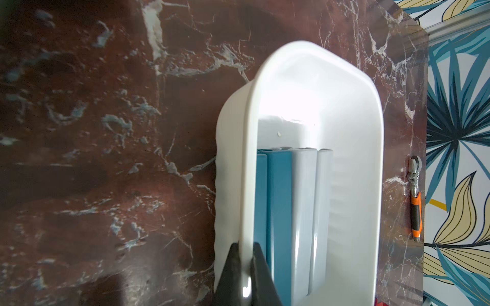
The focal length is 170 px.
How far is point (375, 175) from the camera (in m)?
0.171
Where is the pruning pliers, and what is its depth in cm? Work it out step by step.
Pixel: (414, 162)
Opposite edges: (415, 156), (415, 239)
Apparent size = 239 - 156 = 83 px
Actual size ≈ 19.5 cm
Distance from the camera = focal length * actual size / apparent size = 170 * 19.5 / 83 = 39.9 cm
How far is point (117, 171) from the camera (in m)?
0.115
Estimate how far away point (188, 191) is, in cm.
14.0
